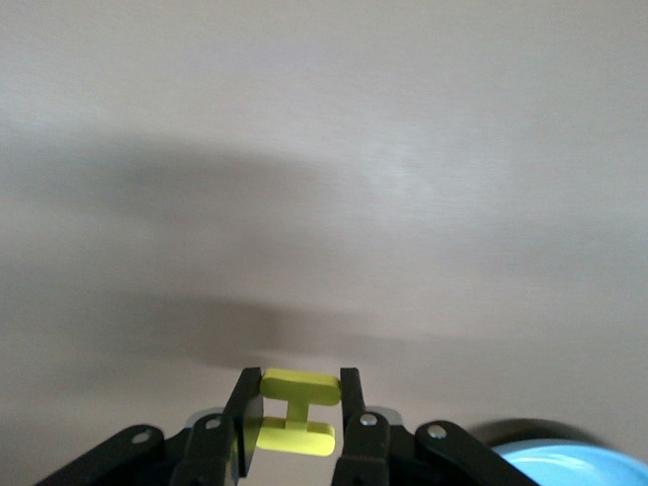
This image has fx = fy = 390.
**Question:** Could you estimate how far the spot at pixel (329, 163) is from the camera?
**Answer:** 203 mm.

**Question:** How far does the spot at pixel (182, 199) lie from the point of view of this shot?
**Answer:** It's about 201 mm away.

**Question:** Estimate the distance that separates the spot at pixel (282, 171) and the spot at pixel (329, 163).
**Answer:** I get 24 mm.

**Question:** depth of the spot at pixel (390, 384)
**Answer:** Approximately 228 mm.

**Question:** In this picture, how far from the camera is the spot at pixel (372, 263)?
**Answer:** I'd estimate 214 mm.

**Question:** Give the depth of the spot at pixel (313, 349) relative to the camera.
**Answer:** Close to 220 mm.

**Question:** what is distance of the spot at pixel (277, 465) to the camera
**Answer:** It's 231 mm away.

**Question:** Camera distance of the spot at pixel (282, 171)?
**Answer:** Close to 202 mm.

